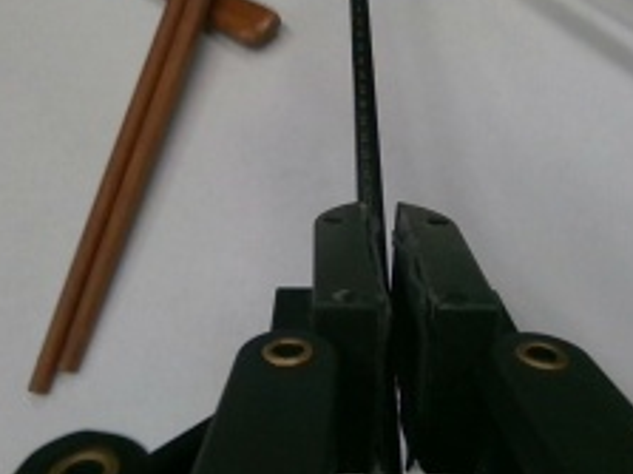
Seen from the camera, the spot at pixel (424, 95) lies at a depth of 18.4cm.
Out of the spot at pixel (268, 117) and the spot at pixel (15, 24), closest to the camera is the spot at pixel (268, 117).
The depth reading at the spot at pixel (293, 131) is 18.2cm.
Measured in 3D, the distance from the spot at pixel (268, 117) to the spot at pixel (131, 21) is 6.8cm.
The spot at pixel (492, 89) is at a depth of 18.3cm.
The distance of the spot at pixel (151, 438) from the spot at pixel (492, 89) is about 13.4cm.
